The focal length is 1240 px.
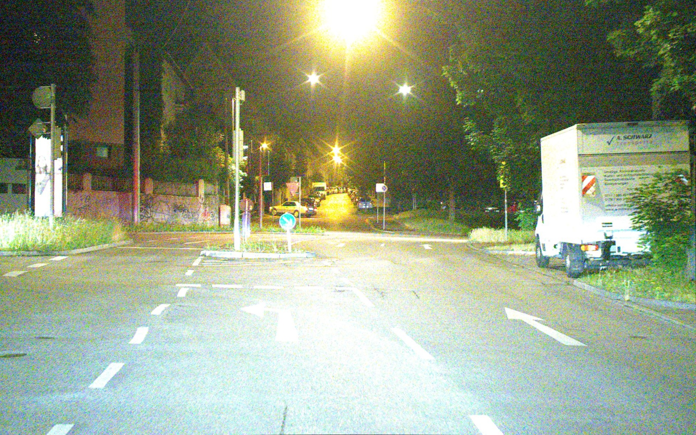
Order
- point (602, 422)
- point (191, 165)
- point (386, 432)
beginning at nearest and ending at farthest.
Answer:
point (386, 432) < point (602, 422) < point (191, 165)

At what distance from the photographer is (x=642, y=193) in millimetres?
23584

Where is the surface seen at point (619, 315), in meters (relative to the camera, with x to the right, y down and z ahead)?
(3.87, 1.44, 17.58)

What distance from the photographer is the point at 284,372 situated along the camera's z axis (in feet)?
35.4

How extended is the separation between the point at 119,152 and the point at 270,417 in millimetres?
57553

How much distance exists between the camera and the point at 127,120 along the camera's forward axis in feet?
214

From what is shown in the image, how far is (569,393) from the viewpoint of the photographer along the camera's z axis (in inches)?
395

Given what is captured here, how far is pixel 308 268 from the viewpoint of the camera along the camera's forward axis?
89.4ft

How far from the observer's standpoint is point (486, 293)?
21.0m

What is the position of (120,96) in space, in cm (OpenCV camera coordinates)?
(-1173, -602, 6471)

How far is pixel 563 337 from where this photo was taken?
14416mm

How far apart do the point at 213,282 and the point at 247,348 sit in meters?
9.64

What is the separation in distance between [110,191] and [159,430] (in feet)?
172

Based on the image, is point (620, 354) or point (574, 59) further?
point (574, 59)

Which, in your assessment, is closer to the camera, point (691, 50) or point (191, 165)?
point (691, 50)

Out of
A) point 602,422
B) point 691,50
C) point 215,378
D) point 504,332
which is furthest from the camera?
point 691,50

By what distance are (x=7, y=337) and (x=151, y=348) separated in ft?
6.20

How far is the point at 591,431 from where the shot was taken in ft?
27.6

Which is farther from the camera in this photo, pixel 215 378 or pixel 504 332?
pixel 504 332

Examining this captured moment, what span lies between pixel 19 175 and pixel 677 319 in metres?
43.4

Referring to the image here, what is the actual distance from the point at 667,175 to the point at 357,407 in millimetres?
14059

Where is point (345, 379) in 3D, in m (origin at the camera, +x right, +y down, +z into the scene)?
(0.00, 1.42, 10.66)

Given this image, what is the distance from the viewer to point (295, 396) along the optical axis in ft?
31.2
